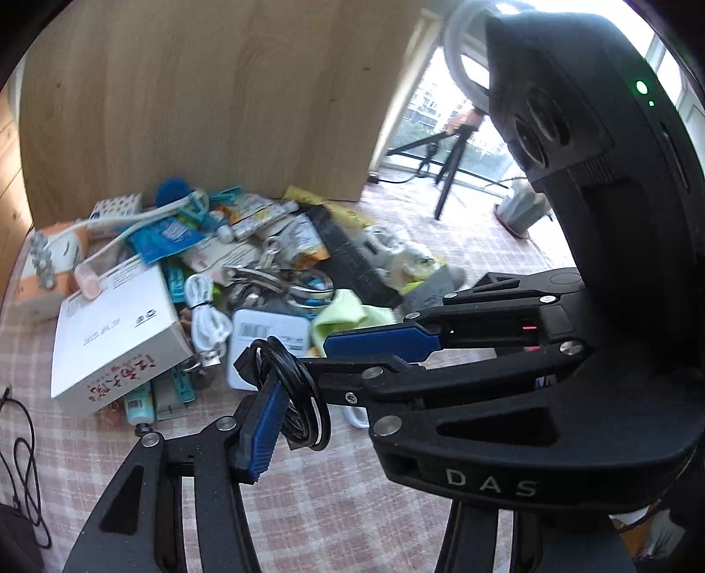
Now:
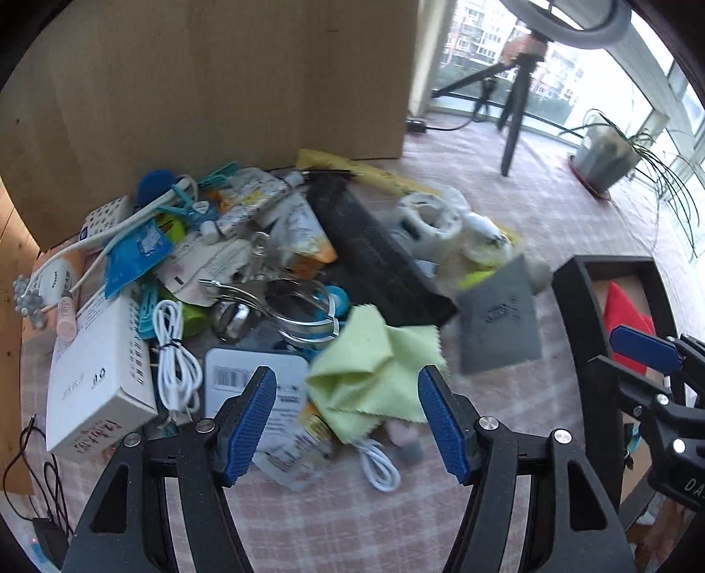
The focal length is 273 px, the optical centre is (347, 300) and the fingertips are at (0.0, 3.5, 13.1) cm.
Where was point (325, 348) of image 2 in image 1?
[323, 309]
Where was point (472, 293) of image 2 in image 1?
[411, 293]
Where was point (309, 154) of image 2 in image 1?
[295, 191]
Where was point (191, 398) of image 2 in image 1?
[221, 345]
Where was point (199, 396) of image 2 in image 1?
[226, 345]
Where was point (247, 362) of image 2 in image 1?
[266, 320]
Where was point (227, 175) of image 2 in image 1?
[233, 195]
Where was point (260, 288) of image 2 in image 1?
[275, 273]
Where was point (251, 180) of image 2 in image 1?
[255, 203]
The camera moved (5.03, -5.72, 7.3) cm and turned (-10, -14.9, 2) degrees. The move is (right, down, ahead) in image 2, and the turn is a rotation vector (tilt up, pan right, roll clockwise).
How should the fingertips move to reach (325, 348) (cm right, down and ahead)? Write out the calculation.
In image 1: (323, 309)
Lens distortion: small
Without the rotation = (323, 309) rotated by (10, 14.9, -2) degrees = (394, 260)
Shift in y = 260 - 348 = -88 px
Pixels from centre = 260 - 300 = -40 px
Depth = (focal length * move down - pixels from centre * move ahead) / shift = (273 * (-5.72) - (-40) * 7.3) / (-88) = (-1561.56 - (-292)) / (-88) = -1269.56 / (-88) = 14.4 cm
Right of the camera = (x - centre x) * depth / focal length = (325 - 347) * 14.4 / 273 = -1.2 cm
Down from the camera = (y - centre y) * depth / focal length = (348 - 300) * 14.4 / 273 = 2.5 cm
From the fingertips = (right, down, depth) - fingertips = (-1.2, 2.5, 14.4) - (0.0, 3.5, 13.1) = (-1.2, -1.0, 1.3) cm
Is that point where the fingertips would close? no
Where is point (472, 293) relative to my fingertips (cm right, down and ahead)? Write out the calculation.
In image 1: (411, 293)
Lens distortion: small
Without the rotation = (411, 293) rotated by (10, 14.9, -2) degrees = (494, 237)
Shift in y = 237 - 293 = -56 px
Pixels from centre = 237 - 300 = -63 px
Depth = (focal length * move down - pixels from centre * move ahead) / shift = (273 * (-5.72) - (-63) * 7.3) / (-56) = (-1561.56 - (-459.9)) / (-56) = -1101.66 / (-56) = 19.7 cm
Right of the camera: about 9.7 cm
Down from the camera: about -0.5 cm
From the fingertips = (right, down, depth) - fingertips = (9.7, -0.5, 19.7) - (0.0, 3.5, 13.1) = (9.7, -4.0, 6.6) cm
Is that point where the fingertips would close? no
